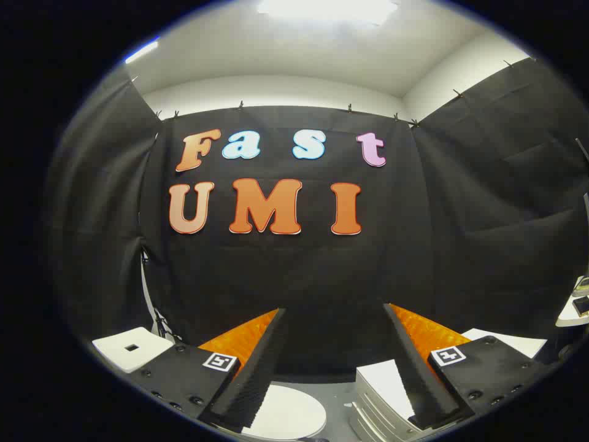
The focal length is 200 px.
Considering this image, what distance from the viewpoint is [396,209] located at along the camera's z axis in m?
1.037

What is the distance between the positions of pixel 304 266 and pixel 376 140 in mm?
1027

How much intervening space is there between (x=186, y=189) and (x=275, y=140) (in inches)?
26.10

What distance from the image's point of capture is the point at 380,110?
1.759 metres

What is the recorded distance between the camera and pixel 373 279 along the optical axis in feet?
3.285

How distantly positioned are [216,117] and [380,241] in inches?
59.41

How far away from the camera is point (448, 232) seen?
84.6 centimetres

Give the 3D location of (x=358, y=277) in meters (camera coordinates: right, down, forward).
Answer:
(0.340, 0.361, 1.008)

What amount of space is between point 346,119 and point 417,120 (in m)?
0.653

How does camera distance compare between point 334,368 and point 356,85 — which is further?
point 356,85

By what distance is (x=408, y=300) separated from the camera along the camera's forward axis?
917mm

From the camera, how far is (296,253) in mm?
1045

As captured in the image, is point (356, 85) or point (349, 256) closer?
point (349, 256)

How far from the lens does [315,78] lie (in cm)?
177.7

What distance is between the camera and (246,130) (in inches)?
46.45

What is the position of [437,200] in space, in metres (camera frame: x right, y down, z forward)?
(0.834, -0.148, 0.944)

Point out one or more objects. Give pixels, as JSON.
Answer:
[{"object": "white ribbed box", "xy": [380, 393]}, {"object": "toilet lid", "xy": [291, 414]}, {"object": "small desk", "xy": [572, 317]}]
